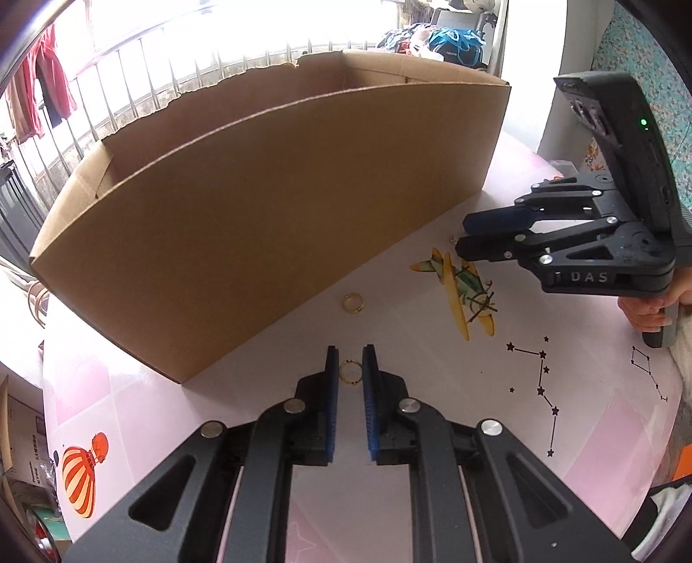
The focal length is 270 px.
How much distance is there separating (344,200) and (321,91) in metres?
0.25

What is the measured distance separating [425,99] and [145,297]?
0.489ft

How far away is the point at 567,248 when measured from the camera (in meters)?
0.10

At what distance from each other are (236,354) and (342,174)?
0.371ft

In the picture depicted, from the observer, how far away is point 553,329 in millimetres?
141

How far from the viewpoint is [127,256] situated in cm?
6.6

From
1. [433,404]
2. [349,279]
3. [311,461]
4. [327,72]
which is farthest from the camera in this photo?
[327,72]

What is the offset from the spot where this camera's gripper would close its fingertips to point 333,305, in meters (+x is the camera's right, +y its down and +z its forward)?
(-0.008, -0.027, 0.029)

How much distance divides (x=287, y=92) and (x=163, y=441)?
0.34 metres

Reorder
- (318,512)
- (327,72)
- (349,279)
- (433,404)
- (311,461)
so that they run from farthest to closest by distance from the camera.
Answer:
(327,72)
(349,279)
(433,404)
(318,512)
(311,461)

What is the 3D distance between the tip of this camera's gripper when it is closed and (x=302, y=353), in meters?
0.03

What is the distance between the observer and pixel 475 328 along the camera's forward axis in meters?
0.15

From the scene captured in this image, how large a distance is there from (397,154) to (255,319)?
113mm

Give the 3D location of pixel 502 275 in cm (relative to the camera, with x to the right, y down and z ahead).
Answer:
(11.4, -1.2, 16.9)

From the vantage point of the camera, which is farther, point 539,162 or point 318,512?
point 539,162

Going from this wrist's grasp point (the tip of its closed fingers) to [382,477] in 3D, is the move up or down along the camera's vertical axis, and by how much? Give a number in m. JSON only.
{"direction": "down", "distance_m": 0.055}

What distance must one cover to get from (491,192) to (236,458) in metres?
0.28

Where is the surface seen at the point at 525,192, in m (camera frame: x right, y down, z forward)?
(0.199, -0.111, 0.231)

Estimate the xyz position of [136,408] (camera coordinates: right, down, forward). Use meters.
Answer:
(-0.137, 0.076, 0.120)

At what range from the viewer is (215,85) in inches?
7.17

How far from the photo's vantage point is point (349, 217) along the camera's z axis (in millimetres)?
129

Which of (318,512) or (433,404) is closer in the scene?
(318,512)

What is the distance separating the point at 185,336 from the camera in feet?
0.36

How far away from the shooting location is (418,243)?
185mm

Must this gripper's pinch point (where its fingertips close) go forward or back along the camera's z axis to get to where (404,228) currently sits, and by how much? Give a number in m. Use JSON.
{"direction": "forward", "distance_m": 0.046}

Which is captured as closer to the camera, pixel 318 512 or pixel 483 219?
pixel 318 512

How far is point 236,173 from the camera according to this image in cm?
7.6
